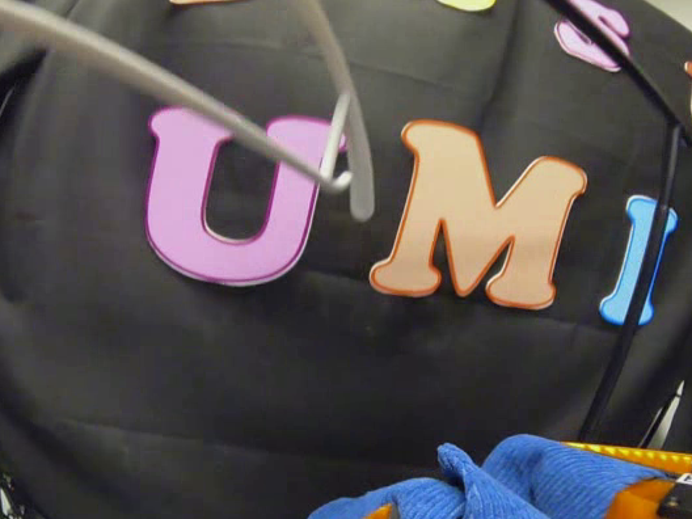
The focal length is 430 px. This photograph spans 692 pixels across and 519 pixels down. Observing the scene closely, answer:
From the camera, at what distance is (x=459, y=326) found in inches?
24.78

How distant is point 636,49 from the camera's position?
63.0cm

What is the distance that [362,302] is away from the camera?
23.86 inches

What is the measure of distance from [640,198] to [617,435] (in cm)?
54.2

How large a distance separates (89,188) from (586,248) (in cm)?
83.1

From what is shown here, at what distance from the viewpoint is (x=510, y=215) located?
2.004 ft

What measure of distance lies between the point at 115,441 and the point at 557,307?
0.812 metres

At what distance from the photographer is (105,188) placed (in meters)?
0.562

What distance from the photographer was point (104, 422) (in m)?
0.573

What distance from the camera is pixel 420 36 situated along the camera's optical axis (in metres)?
0.573

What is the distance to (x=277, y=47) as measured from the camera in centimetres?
57.3

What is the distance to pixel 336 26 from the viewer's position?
573 mm

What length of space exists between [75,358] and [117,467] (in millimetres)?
233

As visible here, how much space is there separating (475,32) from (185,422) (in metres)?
0.850

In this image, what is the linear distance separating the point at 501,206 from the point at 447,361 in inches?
11.44

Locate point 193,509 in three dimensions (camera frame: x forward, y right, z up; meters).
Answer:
(0.607, -0.306, -0.496)

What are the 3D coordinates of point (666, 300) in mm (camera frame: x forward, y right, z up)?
(631, 610, -67)

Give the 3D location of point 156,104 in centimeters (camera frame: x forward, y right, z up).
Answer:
(56.6, -29.9, 28.1)
